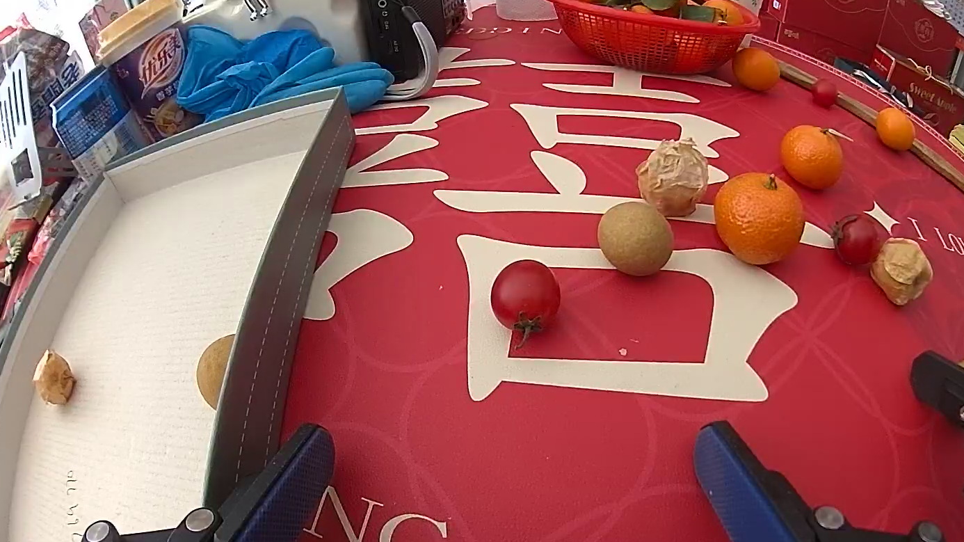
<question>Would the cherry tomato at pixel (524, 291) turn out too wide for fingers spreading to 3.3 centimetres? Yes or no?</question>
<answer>no</answer>
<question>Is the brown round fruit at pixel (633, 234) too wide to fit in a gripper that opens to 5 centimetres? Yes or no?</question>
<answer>no</answer>
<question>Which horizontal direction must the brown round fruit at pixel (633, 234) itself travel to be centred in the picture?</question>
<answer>left</answer>
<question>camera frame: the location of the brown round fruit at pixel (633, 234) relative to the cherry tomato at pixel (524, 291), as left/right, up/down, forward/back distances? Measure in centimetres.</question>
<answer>right 3.5 / up 1.9 / forward 0.9</answer>
